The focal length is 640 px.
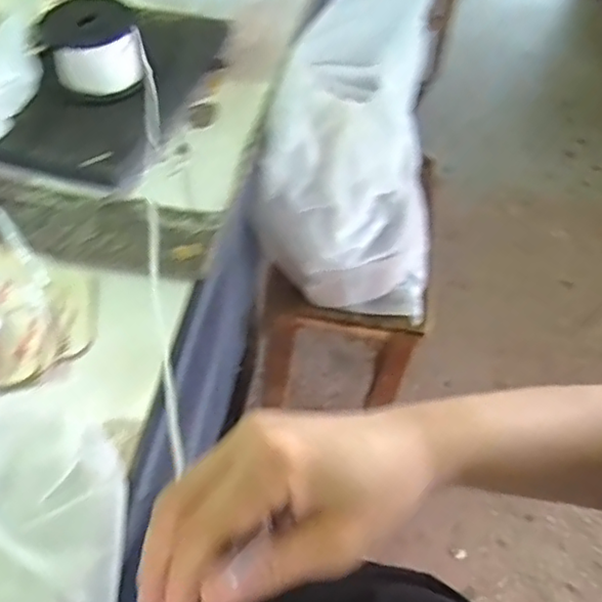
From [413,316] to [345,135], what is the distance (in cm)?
26.2

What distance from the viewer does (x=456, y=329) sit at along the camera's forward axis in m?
1.559

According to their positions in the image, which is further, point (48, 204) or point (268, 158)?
point (268, 158)

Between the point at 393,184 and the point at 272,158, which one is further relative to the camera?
the point at 393,184

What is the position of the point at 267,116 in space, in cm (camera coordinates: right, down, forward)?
(-3.4, -18.9, 65.4)

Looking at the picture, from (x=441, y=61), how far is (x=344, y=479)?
1983 millimetres

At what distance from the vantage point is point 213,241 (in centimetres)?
54.6

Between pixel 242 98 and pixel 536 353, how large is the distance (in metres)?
1.171

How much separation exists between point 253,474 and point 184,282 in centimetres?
30.7

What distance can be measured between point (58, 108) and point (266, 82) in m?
0.215

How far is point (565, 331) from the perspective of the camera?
157.1cm

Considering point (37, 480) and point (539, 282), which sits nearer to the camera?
point (37, 480)

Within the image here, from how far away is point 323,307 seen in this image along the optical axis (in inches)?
32.34

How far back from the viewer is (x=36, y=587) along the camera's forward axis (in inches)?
14.35

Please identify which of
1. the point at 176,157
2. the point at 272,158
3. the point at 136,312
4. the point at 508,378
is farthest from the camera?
the point at 508,378

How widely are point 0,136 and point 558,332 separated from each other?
4.488 ft

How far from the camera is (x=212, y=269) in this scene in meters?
0.552

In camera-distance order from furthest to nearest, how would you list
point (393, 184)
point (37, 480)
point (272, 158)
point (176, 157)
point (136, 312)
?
1. point (393, 184)
2. point (272, 158)
3. point (176, 157)
4. point (136, 312)
5. point (37, 480)

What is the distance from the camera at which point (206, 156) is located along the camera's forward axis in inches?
23.74

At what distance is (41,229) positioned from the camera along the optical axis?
0.547m

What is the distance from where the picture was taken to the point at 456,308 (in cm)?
157.6

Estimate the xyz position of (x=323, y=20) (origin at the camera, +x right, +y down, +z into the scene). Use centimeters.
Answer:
(2.2, -28.1, 64.8)

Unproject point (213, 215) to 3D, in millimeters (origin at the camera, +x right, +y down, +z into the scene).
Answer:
(-77, -75, 557)
